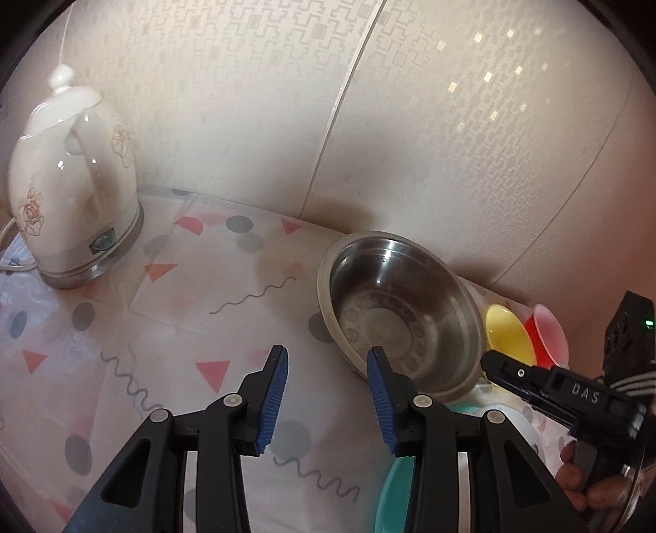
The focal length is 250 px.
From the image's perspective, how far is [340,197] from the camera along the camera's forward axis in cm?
29.3

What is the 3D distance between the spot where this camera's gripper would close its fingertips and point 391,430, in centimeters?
6.5

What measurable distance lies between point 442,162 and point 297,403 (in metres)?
0.291

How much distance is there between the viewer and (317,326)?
22.1cm

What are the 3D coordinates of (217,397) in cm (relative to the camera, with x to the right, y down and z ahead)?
(-7.8, 7.9, 15.6)

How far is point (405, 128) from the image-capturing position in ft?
0.722

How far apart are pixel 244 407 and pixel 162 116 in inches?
11.76

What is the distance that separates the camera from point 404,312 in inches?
10.47

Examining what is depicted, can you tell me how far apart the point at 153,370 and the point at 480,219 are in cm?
41.8

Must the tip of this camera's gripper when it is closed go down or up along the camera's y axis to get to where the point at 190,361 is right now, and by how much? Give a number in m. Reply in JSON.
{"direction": "down", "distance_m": 0.021}

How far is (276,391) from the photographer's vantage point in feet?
0.299

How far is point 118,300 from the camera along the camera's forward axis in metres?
0.164

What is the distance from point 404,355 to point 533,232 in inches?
13.07

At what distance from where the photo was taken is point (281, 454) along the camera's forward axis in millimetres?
145

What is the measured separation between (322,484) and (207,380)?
4.43 inches

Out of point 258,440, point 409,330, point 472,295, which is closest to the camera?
point 258,440

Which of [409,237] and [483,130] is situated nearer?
[483,130]

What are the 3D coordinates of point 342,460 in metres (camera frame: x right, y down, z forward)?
(0.012, 0.129, 0.154)

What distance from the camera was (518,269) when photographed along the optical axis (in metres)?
0.389

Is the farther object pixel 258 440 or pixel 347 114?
pixel 347 114

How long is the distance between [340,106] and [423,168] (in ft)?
0.393

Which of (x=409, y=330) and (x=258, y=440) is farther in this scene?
(x=409, y=330)

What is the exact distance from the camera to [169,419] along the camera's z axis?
0.200ft

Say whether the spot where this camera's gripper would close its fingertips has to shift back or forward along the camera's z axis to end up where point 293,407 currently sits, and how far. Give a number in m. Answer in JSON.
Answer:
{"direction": "forward", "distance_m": 0.040}

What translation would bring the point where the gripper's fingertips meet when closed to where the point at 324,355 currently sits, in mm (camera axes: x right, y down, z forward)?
(-1, 23, 75)

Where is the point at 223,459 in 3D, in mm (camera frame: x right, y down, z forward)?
(-26, 44, 49)

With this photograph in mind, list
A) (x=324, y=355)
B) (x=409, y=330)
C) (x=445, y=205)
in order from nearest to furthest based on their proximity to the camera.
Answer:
1. (x=324, y=355)
2. (x=409, y=330)
3. (x=445, y=205)
